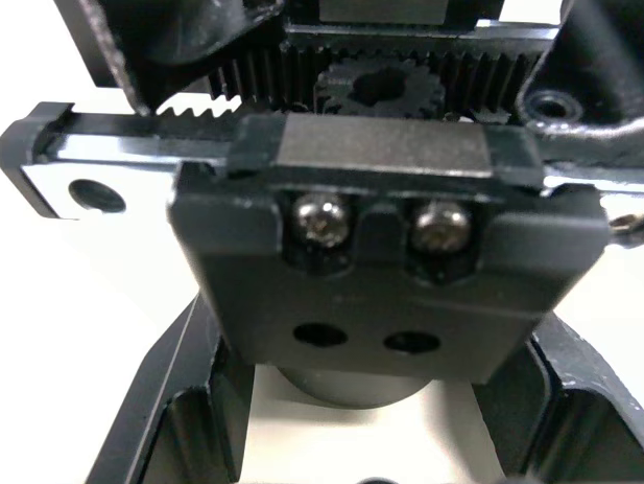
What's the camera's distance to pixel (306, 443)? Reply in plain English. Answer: Pixel (306, 443) appears at a camera distance of 8.1 cm.
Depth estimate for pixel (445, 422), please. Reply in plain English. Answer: Pixel (445, 422) appears at a camera distance of 8.2 cm.
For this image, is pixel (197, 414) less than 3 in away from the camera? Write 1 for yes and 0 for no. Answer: 1
